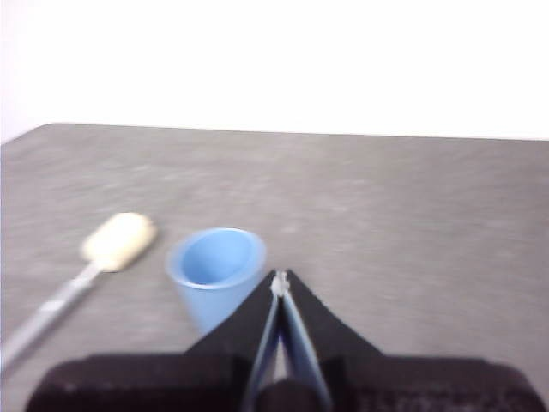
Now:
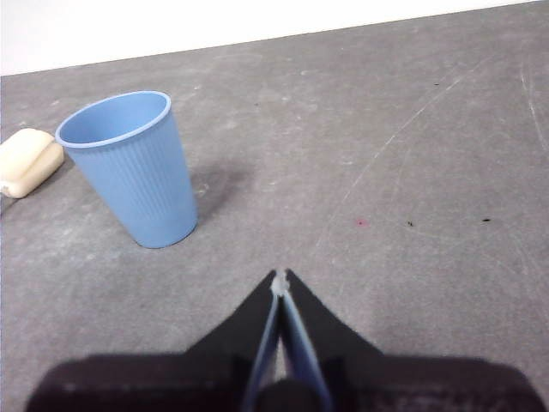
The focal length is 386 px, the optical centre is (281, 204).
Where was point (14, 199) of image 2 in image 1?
[110, 272]
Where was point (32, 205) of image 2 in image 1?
[125, 280]
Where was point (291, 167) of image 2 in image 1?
[341, 288]
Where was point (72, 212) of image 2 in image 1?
[158, 295]
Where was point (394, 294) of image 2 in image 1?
out of view
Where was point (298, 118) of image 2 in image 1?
[351, 233]
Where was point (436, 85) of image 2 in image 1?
[475, 224]
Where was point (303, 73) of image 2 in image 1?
[358, 181]
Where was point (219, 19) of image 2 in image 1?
[289, 111]
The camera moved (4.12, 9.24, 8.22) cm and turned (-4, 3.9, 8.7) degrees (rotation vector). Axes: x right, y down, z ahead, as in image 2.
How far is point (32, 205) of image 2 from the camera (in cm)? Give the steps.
In image 1: (125, 280)
Lens distortion: small
Without the rotation = (125, 280) rotated by (4, -3.9, -8.7) degrees = (108, 279)
Shift in x = 108 - 32 = 76 px
Pixels from centre = 108 - 281 = -173 px
Depth = (focal length * move right - pixels from centre * move ahead) / shift = (386 * 4.12 - (-173) * 8.22) / 76 = (1590.32 - (-1422.06)) / 76 = 3012.38 / 76 = 39.6 cm
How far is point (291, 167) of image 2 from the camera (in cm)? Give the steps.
In image 1: (341, 288)
Lens distortion: small
Without the rotation = (341, 288) rotated by (4, -3.9, -8.7) degrees = (324, 252)
Shift in y = 252 - 167 = 85 px
Pixels from centre = 252 - 204 = 48 px
Depth = (focal length * move down - pixels from centre * move ahead) / shift = (386 * 9.24 - 48 * 8.22) / 85 = (3566.64 - 394.56) / 85 = 3172.08 / 85 = 37.3 cm
